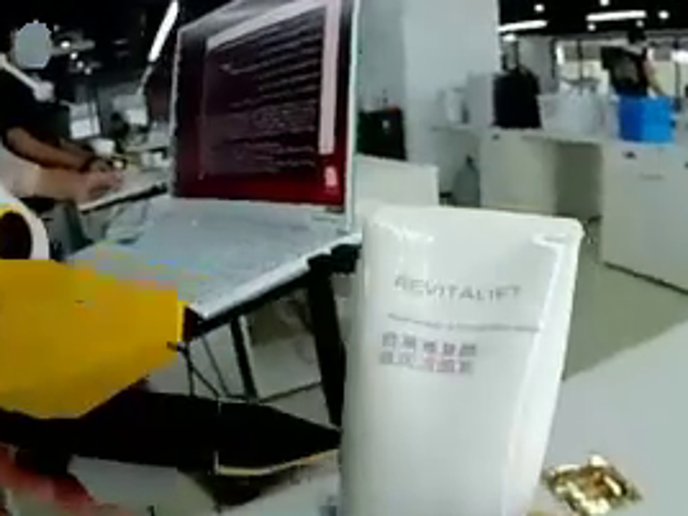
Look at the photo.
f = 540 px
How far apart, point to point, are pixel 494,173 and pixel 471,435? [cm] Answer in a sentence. The actual distance between pixel 494,173 and pixel 471,435 is close to 385.8 cm.
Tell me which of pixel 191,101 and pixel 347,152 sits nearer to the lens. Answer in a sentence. In the depth comparison of pixel 191,101 and pixel 347,152, the closer one is pixel 347,152.
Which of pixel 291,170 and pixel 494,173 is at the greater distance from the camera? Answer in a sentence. Of the two, pixel 291,170 and pixel 494,173, the farther is pixel 494,173.
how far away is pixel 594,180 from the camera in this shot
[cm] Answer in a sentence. In this image, the depth of pixel 594,180 is roughly 370.2 cm.
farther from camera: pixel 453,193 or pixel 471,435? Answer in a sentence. Seen from the camera, of pixel 453,193 and pixel 471,435 the further one is pixel 453,193.
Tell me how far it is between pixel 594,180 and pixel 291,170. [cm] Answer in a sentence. Measured in 3D, the distance from pixel 594,180 to pixel 291,170 is 376.3 cm.
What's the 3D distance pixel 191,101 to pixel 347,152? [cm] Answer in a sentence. A string stretched from pixel 191,101 to pixel 347,152 would measure 29.6 cm.
